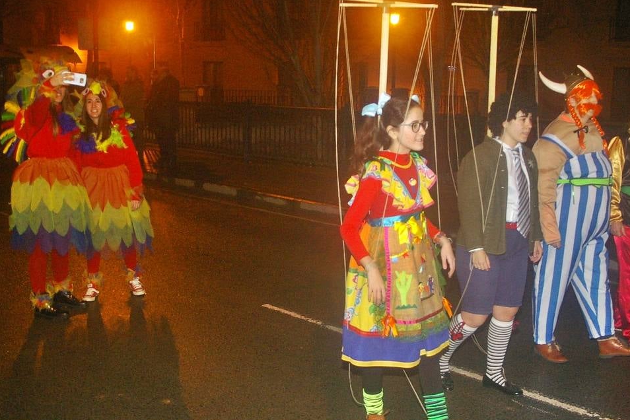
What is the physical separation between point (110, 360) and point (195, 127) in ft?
48.1

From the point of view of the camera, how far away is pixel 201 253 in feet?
30.1

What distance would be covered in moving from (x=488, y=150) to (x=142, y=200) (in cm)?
333

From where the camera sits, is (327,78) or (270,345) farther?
(327,78)

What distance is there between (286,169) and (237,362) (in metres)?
11.2

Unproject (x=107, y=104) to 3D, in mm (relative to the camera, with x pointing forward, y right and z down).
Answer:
(6664, -1626, -832)

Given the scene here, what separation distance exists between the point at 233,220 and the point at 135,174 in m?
4.70

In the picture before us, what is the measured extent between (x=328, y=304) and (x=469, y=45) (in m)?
20.4

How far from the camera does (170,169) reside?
53.4 ft

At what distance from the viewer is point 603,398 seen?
514 cm

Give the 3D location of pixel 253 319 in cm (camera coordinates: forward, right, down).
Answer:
(677, -50, 88)

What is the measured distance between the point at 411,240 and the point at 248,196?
389 inches

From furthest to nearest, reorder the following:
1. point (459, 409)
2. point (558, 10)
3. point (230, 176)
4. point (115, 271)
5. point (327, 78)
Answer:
point (558, 10)
point (327, 78)
point (230, 176)
point (115, 271)
point (459, 409)

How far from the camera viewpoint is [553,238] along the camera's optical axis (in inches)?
208

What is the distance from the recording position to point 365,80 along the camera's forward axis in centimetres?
3145

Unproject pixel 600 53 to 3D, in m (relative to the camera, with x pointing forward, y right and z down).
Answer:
(32.02, 10.96, -6.02)

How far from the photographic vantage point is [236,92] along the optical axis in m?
39.5

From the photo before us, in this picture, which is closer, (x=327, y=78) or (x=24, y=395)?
(x=24, y=395)

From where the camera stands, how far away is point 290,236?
34.2 feet

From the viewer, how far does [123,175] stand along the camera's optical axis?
22.4ft

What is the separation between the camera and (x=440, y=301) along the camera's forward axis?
4334 millimetres

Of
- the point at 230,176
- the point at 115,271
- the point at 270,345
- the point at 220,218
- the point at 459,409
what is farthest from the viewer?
the point at 230,176

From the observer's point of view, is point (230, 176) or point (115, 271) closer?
point (115, 271)
